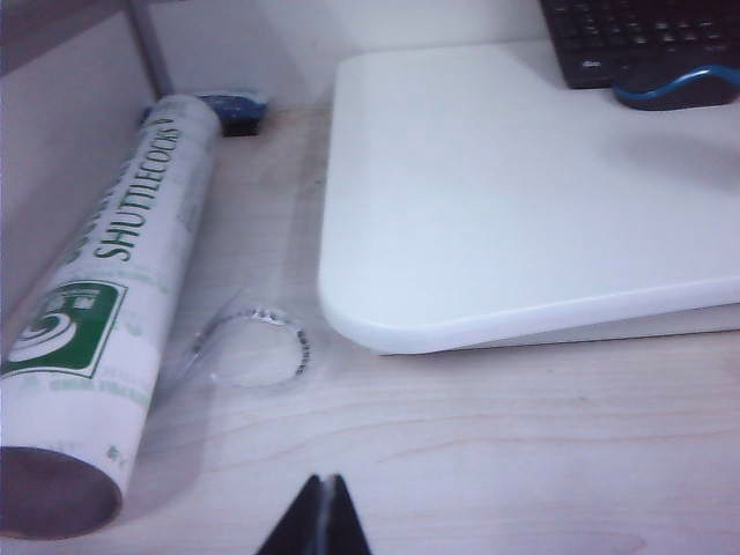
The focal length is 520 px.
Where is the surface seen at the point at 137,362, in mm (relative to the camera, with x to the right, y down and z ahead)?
(-115, 40, 250)

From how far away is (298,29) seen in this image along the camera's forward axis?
1.924 feet

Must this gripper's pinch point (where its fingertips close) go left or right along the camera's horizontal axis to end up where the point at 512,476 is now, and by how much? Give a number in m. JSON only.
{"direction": "right", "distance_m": 0.068}

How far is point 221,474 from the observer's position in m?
0.245

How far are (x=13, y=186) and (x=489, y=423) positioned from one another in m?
0.354

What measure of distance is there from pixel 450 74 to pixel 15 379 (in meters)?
0.426

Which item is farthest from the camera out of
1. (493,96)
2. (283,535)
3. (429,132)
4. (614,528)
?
(493,96)

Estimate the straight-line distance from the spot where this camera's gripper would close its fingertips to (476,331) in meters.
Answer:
0.153

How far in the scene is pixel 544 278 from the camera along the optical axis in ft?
0.836

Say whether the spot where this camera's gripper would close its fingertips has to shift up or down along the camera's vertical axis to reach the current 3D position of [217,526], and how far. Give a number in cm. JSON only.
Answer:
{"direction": "down", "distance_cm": 6.8}

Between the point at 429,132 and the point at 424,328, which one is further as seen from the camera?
the point at 429,132

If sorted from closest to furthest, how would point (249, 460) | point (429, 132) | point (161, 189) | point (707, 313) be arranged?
point (249, 460) → point (707, 313) → point (161, 189) → point (429, 132)

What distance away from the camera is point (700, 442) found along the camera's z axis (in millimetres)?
242

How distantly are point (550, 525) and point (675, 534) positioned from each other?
0.048 m

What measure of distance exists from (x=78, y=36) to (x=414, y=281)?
0.410 m

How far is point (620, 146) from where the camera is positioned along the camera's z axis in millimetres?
358

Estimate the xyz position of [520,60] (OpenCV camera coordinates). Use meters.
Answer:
(0.137, -0.213, 0.514)

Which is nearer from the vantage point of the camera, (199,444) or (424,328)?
(424,328)

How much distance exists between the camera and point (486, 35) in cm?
58.7

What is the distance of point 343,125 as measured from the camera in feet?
1.365

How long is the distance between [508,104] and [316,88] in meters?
0.276

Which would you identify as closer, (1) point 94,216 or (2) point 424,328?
(2) point 424,328

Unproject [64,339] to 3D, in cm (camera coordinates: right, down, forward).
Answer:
(-13.8, 2.6, 23.1)

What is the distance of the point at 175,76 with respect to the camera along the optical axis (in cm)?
61.7

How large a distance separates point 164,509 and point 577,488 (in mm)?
181

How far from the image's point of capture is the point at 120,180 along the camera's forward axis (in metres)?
0.344

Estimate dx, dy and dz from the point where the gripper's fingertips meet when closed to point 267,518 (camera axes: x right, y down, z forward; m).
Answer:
(-0.039, 0.065, 0.132)
